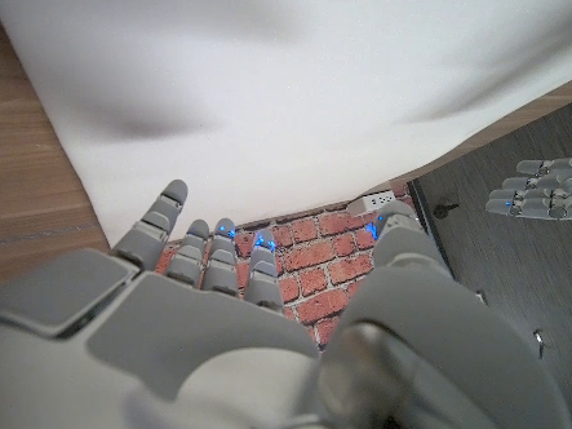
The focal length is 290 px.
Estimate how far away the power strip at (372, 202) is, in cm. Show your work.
Actual size ≈ 15.9 cm
Endpoints: (347, 211), (394, 195)
Apparent size = √((394 − 347)² + (211 − 195)²) = 50 px
Depth = focal length × actual size ÷ apparent size = 290 × 15.9 ÷ 50 = 92.2 cm
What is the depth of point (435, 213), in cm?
198.7
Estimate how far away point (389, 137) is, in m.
0.40
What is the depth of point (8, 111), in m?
0.18
